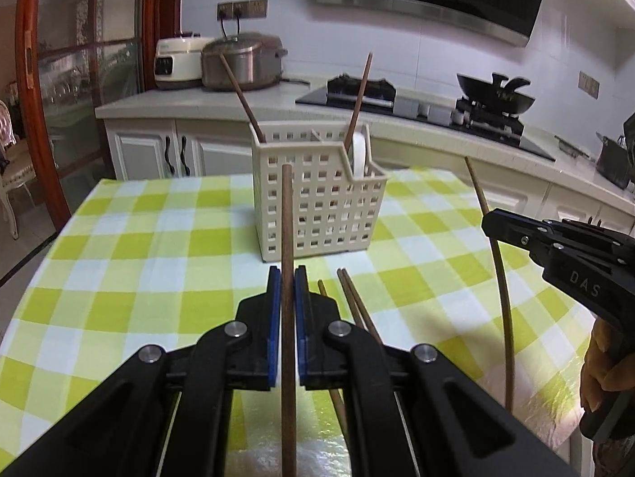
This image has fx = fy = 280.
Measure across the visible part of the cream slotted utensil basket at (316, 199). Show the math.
True span ≈ 16.5 cm
Edges: (313, 120), (328, 254)
Span in the image = √((328 − 313)² + (254 − 120)²) = 135 px
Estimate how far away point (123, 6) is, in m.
0.90
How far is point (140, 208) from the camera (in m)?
0.42
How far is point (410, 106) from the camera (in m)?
0.81
